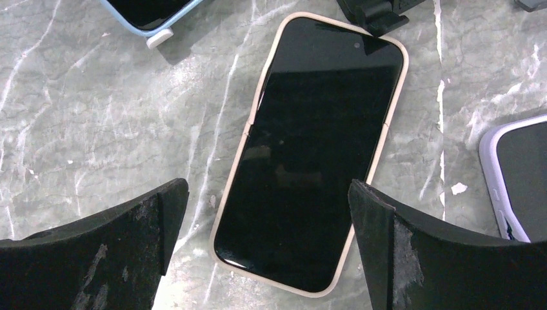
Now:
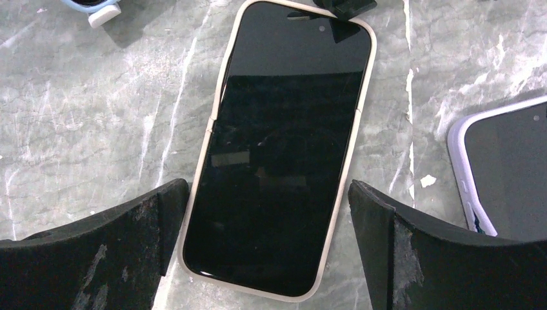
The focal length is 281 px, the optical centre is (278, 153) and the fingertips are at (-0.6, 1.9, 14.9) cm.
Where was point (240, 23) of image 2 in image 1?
[280, 37]
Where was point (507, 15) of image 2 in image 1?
[543, 25]
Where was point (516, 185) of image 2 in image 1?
out of view
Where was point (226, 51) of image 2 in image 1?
[264, 65]
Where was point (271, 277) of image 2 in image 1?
[294, 272]
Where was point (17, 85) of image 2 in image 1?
[85, 99]
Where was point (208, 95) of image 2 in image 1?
[248, 107]
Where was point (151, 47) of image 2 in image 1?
[198, 64]
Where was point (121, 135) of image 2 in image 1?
[171, 143]
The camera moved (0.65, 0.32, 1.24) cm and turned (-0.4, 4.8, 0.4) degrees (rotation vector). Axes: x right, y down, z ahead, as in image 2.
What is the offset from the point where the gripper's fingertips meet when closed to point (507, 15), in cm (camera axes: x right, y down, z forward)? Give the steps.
Same point in image 1: (543, 25)
Lens distortion: small, but the shift is too small to rely on once the turn is undone
Depth: about 15.9 cm
Right of the camera: about 13.1 cm
Down from the camera: about -7.9 cm
Offset = (right, down, depth) - fingertips = (13.1, -7.9, 15.9) - (-0.6, 1.9, 14.9) = (13.7, -9.8, 1.0) cm
If I closed now, would that point be between the fingertips? no
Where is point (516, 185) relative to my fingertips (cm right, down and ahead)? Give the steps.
Same point in image 1: out of view, so can't triangulate
Depth: about 14.6 cm
Right of the camera = (x - centre x) * depth / focal length = (516 - 278) * 14.6 / 281 = 12.4 cm
Down from the camera = (y - centre y) * depth / focal length = (185 - 153) * 14.6 / 281 = 1.7 cm
Offset = (right, down, depth) - fingertips = (12.4, 1.7, 14.6) - (-0.6, 1.9, 14.9) = (13.0, -0.2, -0.3) cm
If I closed now, would that point be between the fingertips? no
